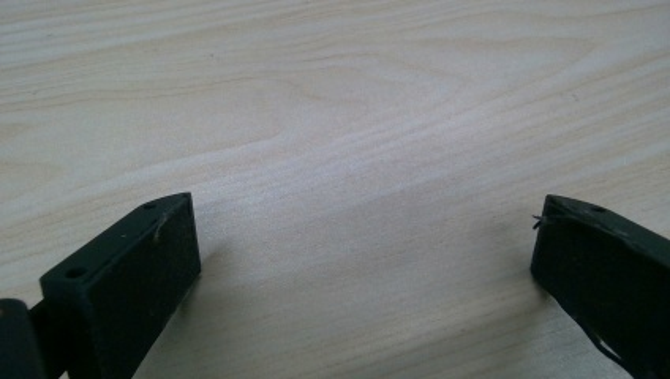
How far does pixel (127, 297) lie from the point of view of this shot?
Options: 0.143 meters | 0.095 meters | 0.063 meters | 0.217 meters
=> 0.063 meters
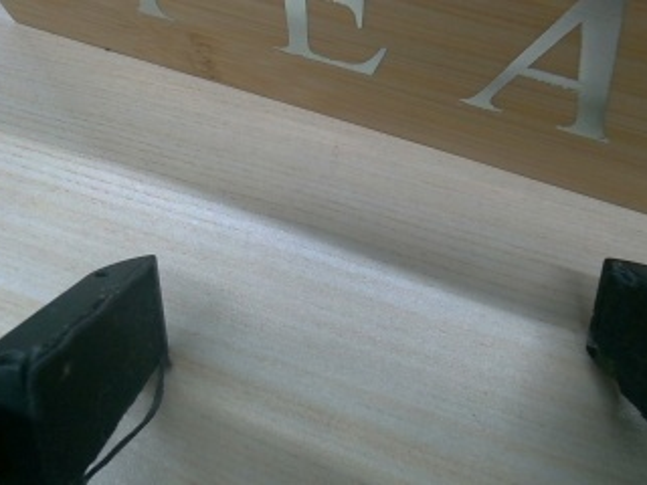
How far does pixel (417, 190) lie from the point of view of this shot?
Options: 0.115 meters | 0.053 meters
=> 0.115 meters
